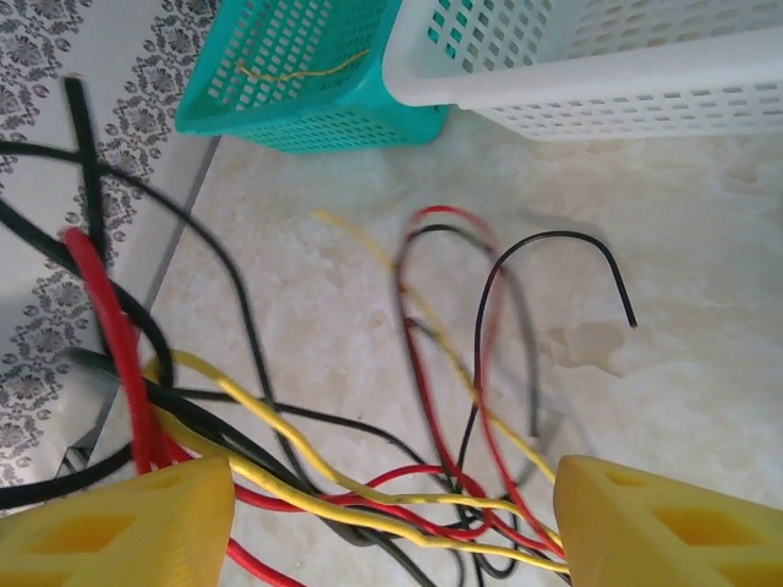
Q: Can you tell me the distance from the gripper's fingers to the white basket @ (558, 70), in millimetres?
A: 166 millimetres.
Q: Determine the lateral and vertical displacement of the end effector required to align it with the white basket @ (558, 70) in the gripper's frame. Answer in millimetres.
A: Right 64 millimetres, then up 72 millimetres.
